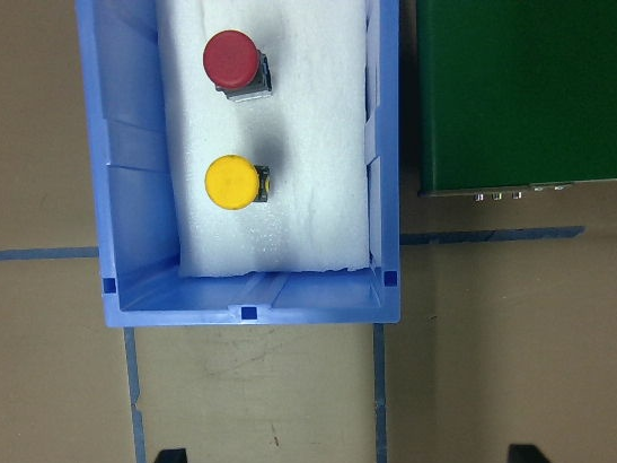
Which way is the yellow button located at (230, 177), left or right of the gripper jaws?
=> Left
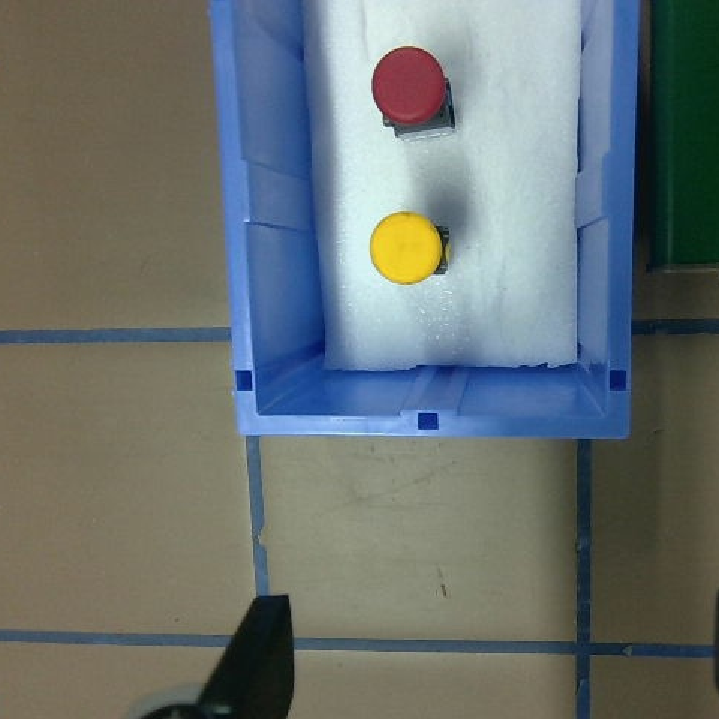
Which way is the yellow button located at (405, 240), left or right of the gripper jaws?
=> Left
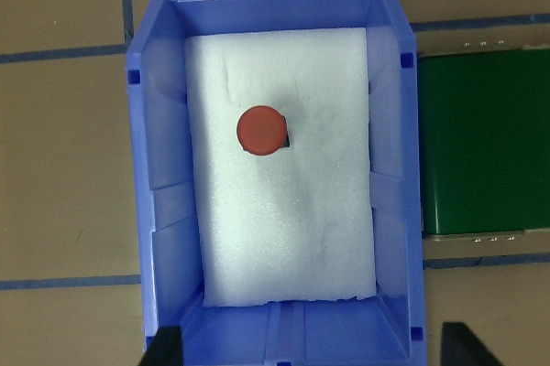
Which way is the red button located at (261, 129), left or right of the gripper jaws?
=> Left
